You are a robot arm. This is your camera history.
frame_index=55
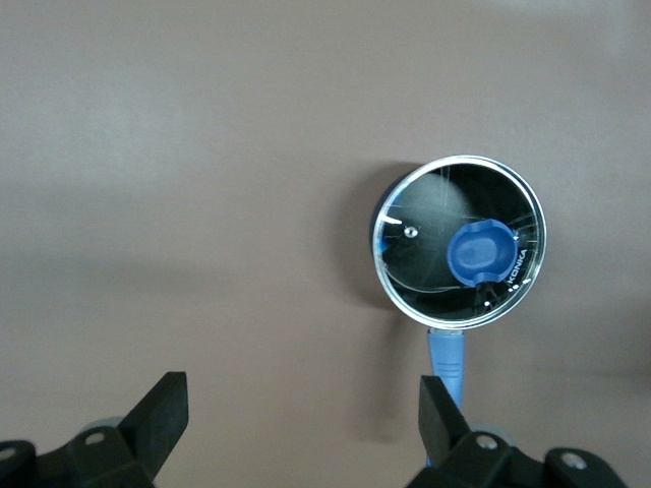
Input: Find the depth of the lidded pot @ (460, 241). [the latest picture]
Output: ~33.6 cm
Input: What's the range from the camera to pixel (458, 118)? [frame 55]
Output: ~44.9 cm
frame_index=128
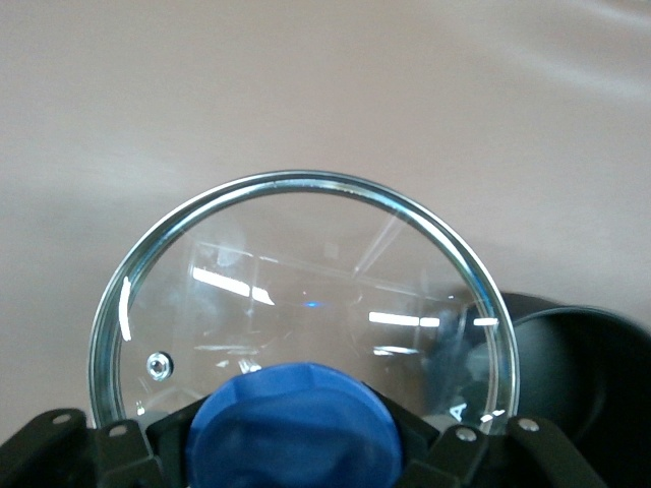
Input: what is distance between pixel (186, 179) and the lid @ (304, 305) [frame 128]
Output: ~15.0 cm
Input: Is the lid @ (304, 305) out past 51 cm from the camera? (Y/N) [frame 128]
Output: N
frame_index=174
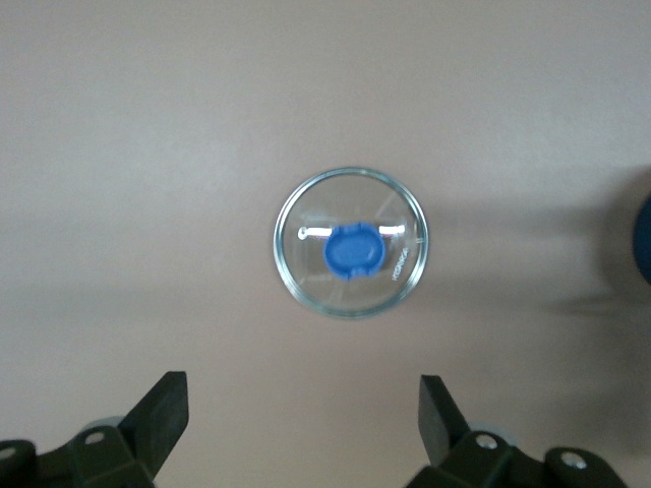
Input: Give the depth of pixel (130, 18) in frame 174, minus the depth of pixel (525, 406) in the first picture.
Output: -9.1 cm
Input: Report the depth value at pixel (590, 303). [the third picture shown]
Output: ~45.8 cm
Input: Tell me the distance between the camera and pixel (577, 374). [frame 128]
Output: ~33.5 cm
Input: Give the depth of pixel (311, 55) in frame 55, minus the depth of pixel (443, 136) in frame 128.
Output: 9.6 cm
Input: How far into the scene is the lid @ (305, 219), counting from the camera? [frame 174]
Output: ~44.6 cm
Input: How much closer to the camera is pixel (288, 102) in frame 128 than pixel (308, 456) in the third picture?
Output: 15.2 cm
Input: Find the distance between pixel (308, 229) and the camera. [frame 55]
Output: ~46.1 cm
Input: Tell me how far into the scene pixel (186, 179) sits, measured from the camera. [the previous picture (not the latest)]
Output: ~34.1 cm
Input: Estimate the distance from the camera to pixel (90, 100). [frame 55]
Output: ~42.9 cm
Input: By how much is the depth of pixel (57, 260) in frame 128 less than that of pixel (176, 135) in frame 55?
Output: 9.3 cm
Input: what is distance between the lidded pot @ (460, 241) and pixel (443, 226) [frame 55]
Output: ~12.2 cm
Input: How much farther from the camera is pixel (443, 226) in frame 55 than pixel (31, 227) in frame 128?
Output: 11.0 cm
